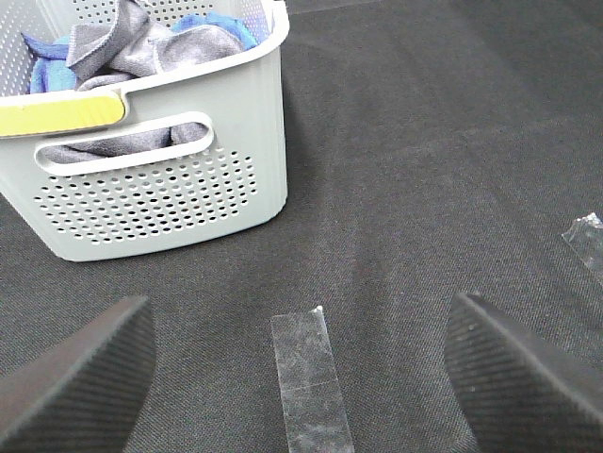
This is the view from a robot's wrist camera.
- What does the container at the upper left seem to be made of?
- It seems to be made of plastic.
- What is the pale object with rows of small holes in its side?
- It is a basket.
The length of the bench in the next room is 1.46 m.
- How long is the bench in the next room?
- 1.46 m
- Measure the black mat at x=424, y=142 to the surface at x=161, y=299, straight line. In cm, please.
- About 32.4 centimetres
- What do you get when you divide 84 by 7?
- Dividing 84 by 7 gives 12.
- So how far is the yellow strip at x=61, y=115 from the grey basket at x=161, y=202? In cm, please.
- About 11.1 centimetres
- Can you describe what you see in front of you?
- I see a light grey basket with grey and blue cloths in it, standing on a dark fabric surface with strips of tape, and two blurry dark gripper fingers at the bottom edge.
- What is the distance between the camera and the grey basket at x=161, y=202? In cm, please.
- About 38.2 centimetres
